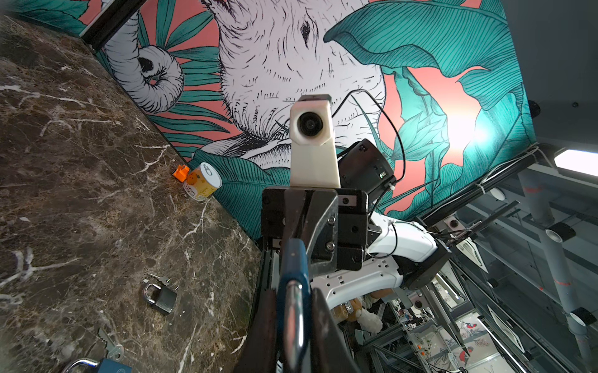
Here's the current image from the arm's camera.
whats closer to the camera the key at [115, 350] or the grey padlock at [163, 303]
Answer in JSON. Answer: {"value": "key"}
What length does the grey padlock at [163, 303] have in meters? Answer in JSON. Answer: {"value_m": 0.051}
